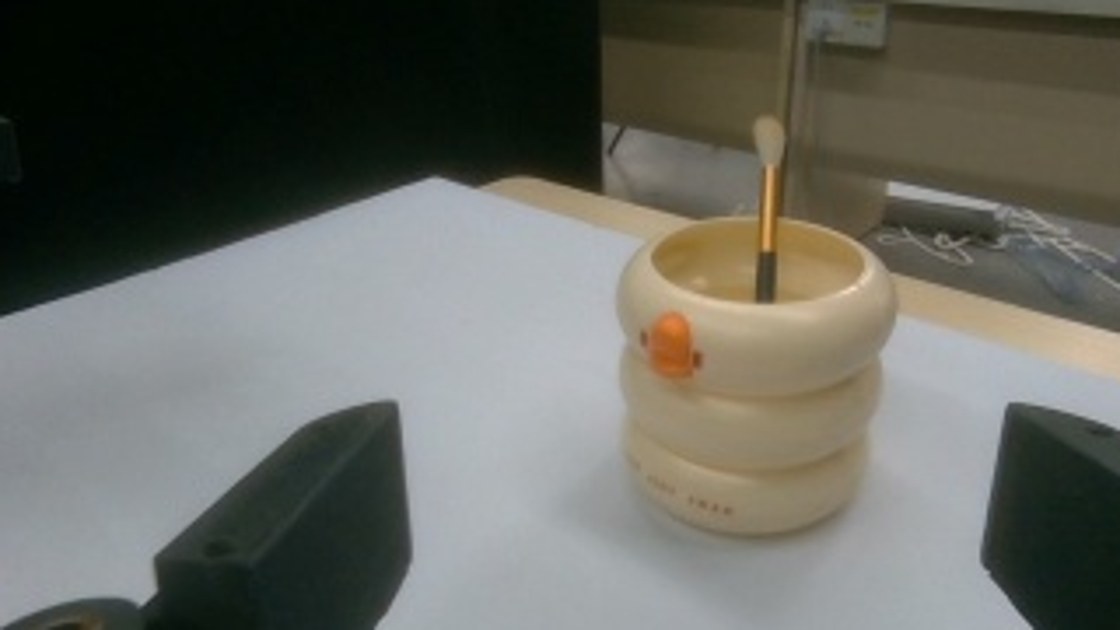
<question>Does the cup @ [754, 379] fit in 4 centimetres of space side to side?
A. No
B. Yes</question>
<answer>A.</answer>
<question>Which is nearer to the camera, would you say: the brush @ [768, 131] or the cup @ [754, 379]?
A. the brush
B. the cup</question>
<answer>B.</answer>
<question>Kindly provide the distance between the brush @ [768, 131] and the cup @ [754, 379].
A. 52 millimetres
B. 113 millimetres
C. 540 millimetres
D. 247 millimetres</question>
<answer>B.</answer>
